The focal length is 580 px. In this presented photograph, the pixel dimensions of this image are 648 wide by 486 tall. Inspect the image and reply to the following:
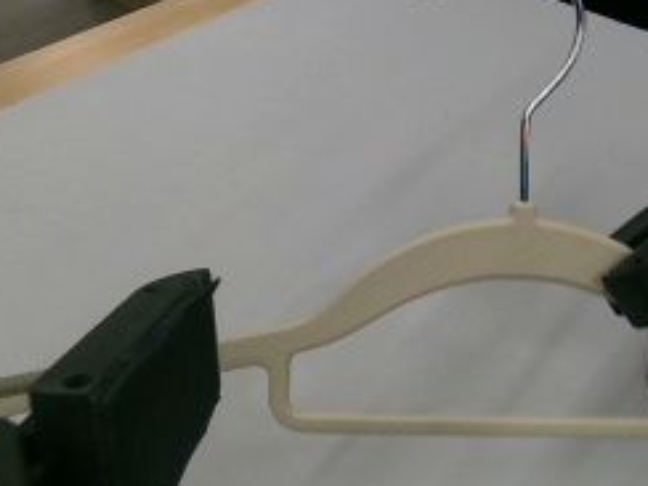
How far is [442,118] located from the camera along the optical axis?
14.94 inches

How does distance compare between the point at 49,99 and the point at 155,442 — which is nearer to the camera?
the point at 155,442

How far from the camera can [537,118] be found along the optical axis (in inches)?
14.78

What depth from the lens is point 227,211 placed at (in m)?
0.325

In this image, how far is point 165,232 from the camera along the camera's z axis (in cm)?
31.5

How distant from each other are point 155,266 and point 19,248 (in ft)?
0.242

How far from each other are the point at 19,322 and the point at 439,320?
19.4cm

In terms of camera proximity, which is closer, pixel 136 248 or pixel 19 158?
pixel 136 248

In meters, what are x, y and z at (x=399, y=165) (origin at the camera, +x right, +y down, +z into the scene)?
(0.046, -0.046, 0.347)

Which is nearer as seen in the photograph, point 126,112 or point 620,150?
point 620,150

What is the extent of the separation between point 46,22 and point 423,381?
1.910m

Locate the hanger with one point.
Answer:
(450, 253)

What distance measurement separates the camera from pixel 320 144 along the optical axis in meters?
0.364

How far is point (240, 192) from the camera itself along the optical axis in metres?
0.335

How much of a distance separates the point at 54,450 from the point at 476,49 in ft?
1.427

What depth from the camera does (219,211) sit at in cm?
32.5

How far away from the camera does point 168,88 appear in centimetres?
41.2

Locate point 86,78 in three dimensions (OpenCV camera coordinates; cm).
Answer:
(-16.5, -11.5, 42.3)
